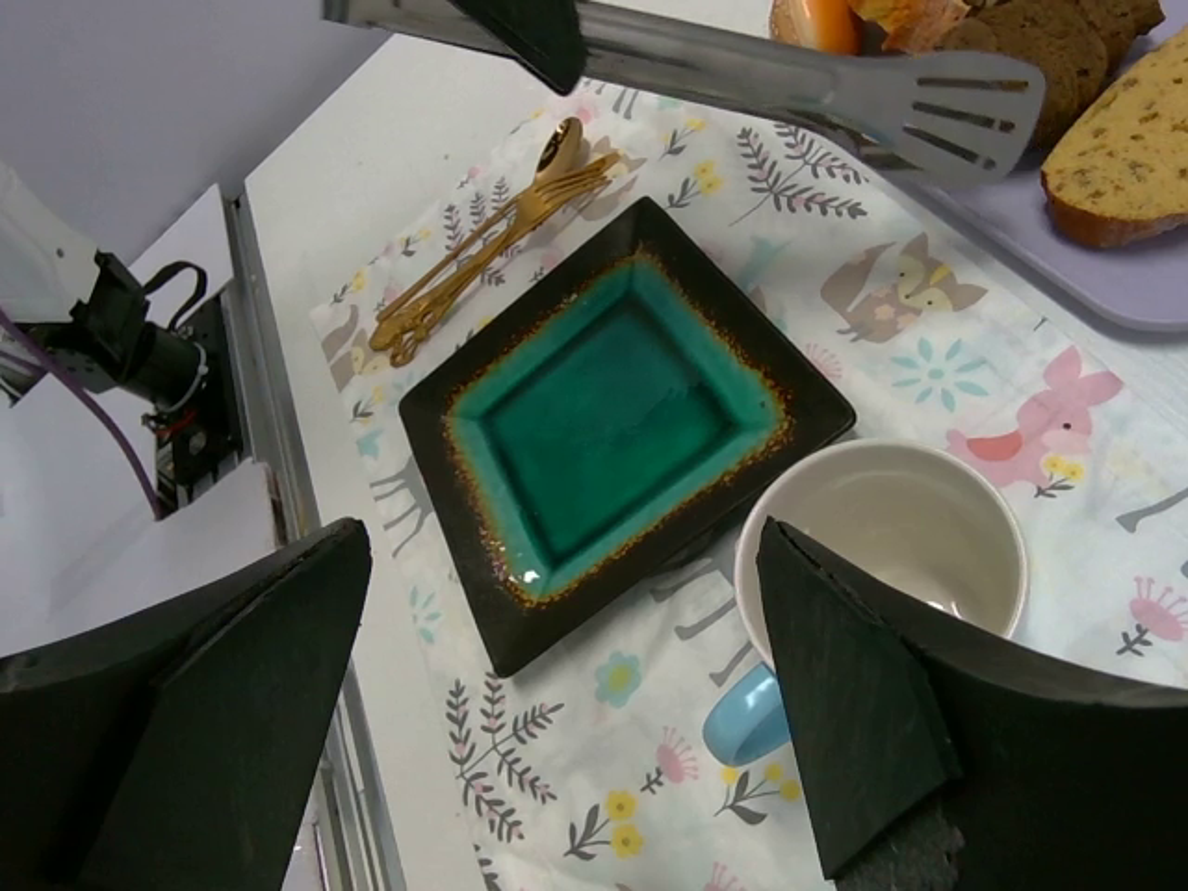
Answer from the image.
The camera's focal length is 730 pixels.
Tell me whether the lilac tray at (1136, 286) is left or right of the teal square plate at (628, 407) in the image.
right
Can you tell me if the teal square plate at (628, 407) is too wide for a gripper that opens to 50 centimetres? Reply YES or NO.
NO
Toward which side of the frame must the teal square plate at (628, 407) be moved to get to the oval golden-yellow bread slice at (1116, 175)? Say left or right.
right
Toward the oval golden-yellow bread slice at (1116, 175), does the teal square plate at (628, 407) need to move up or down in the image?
up
